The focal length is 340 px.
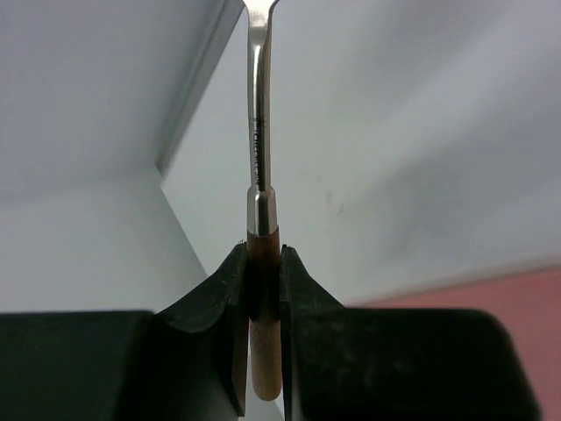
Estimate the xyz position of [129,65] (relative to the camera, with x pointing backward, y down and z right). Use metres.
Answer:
(-0.403, -0.172, -0.183)

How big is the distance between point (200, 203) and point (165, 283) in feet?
0.50

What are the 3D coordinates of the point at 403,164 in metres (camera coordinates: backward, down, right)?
(-0.284, -0.038, 0.099)

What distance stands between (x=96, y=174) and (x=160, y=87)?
20.0 centimetres

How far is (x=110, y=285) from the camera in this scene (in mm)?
538

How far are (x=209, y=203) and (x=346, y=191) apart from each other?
0.859 feet

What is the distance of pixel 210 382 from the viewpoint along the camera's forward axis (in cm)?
5.5

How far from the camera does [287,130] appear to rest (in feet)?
1.21

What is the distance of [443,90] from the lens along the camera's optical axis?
0.805 ft

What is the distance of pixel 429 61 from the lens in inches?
9.67

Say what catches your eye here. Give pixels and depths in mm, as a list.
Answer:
- metal spatula (259, 105): 101 mm

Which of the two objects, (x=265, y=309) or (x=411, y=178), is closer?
(x=265, y=309)

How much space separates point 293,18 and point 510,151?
220mm

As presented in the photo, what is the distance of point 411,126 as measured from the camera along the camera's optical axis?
0.27 m

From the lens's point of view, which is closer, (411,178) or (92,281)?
(411,178)

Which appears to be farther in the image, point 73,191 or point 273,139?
point 73,191

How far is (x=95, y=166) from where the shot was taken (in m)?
0.54

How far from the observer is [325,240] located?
375mm
